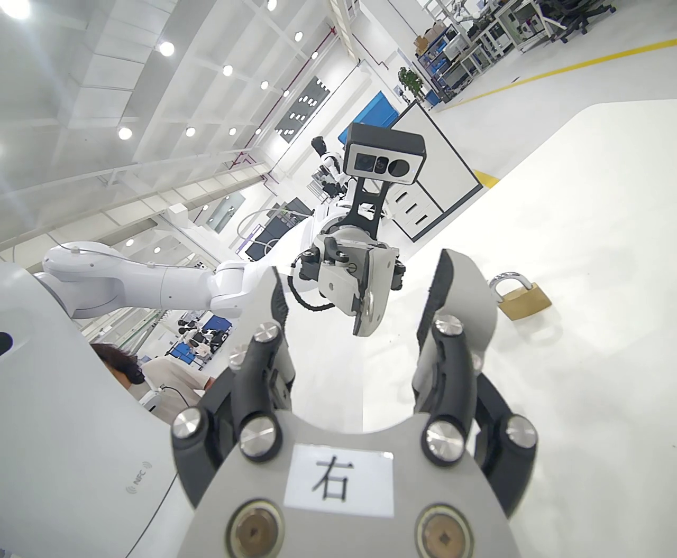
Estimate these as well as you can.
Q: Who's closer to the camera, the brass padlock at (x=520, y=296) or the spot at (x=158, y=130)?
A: brass padlock at (x=520, y=296)
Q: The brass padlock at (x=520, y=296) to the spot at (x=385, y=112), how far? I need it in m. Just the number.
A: 2.20
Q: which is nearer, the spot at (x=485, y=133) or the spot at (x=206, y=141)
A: spot at (x=485, y=133)
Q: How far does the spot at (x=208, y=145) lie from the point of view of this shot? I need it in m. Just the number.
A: 4.89
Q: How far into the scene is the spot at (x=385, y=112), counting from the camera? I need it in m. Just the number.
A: 2.03
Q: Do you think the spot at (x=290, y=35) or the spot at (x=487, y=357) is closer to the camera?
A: spot at (x=487, y=357)
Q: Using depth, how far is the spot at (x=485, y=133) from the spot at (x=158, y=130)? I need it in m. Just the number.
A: 4.52
